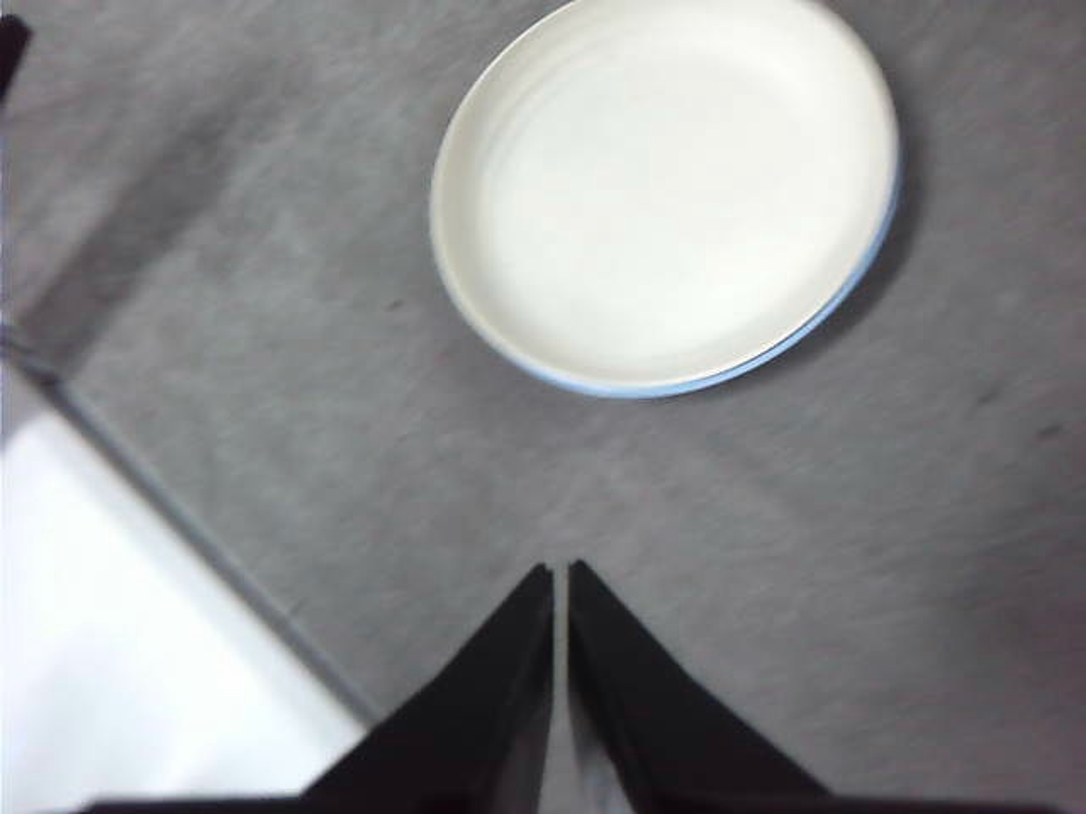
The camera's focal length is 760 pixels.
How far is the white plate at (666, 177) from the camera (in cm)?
33.4
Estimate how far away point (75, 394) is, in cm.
45.6
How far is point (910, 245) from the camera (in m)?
0.33
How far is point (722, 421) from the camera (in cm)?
33.0
